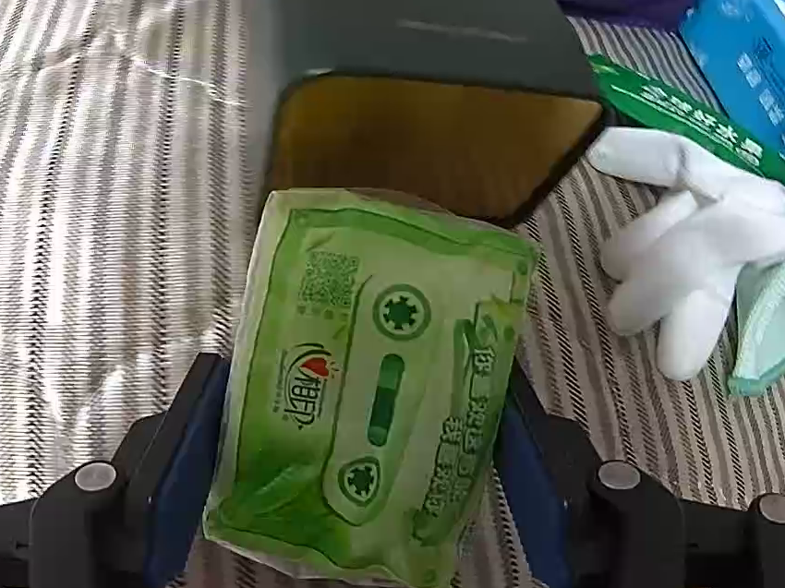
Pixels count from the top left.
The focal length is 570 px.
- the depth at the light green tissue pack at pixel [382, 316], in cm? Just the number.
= 9.6
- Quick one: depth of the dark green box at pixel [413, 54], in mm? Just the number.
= 109
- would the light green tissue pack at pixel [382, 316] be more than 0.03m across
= yes
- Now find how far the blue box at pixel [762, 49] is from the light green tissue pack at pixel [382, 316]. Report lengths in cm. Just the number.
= 24.7
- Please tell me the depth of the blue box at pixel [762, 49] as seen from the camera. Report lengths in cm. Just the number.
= 21.4
